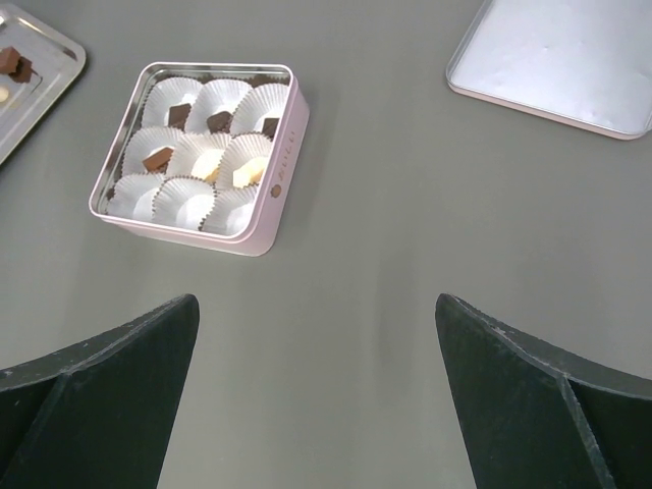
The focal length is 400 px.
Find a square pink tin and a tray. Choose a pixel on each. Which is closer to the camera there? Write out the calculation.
Square pink tin: at (255, 239), depth ≈ 36.1 cm
Tray: at (57, 56), depth ≈ 56.3 cm
Compare the depths: 36.1 < 56.3
Closer: square pink tin
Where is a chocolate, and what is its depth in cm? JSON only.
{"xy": [218, 122], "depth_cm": 42.6}
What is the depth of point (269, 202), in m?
0.368
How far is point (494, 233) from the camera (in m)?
0.340
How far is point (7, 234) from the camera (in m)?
0.482
